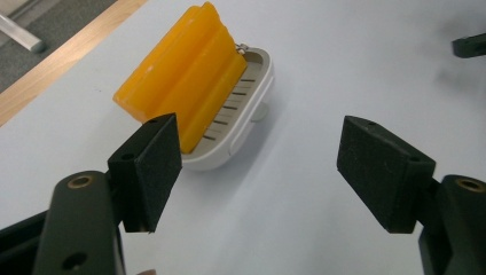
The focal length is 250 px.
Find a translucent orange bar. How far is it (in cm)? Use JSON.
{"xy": [181, 83], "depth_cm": 19.5}
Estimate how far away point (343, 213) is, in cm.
22.3
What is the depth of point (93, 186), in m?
0.070
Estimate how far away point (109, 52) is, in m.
0.302
